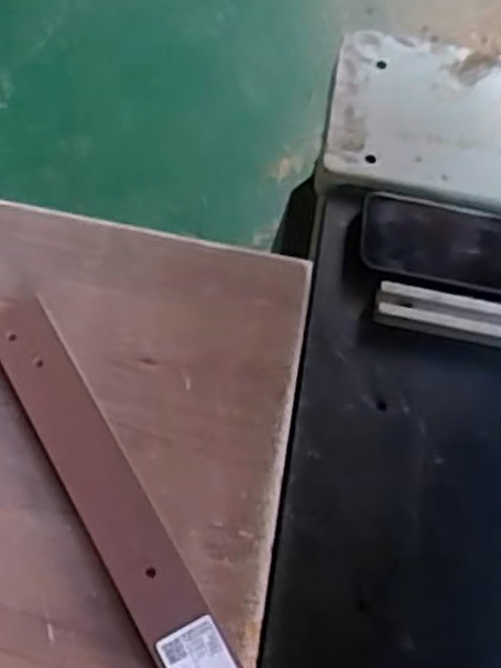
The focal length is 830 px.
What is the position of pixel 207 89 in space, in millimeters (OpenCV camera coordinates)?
(-95, -523, 1778)

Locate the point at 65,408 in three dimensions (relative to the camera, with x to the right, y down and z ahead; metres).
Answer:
(-0.135, 0.055, 0.592)

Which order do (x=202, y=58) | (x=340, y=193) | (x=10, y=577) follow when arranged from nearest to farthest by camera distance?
(x=10, y=577) < (x=340, y=193) < (x=202, y=58)

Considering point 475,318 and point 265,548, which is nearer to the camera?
point 265,548

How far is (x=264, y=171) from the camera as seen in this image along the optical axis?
1.685m

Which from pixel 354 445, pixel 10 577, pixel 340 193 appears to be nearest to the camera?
pixel 10 577

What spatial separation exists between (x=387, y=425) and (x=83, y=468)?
23.2cm

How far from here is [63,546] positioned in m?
0.565

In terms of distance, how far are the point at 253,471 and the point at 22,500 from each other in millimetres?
169

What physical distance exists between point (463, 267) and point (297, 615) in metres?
0.309

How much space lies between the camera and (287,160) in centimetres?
169.7

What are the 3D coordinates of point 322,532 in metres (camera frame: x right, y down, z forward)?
(0.050, 0.142, 0.599)

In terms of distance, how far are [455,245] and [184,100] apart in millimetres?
1191

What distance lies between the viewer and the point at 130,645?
542 mm

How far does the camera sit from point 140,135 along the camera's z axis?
1.719 m

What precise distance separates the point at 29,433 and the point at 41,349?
63 mm

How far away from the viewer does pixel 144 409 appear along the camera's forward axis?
619 millimetres

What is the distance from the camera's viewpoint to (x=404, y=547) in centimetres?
60.3

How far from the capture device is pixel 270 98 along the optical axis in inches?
69.56

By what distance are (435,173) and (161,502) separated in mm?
367

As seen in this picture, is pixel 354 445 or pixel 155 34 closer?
pixel 354 445

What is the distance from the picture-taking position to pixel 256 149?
1702 mm

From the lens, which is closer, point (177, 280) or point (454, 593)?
point (454, 593)
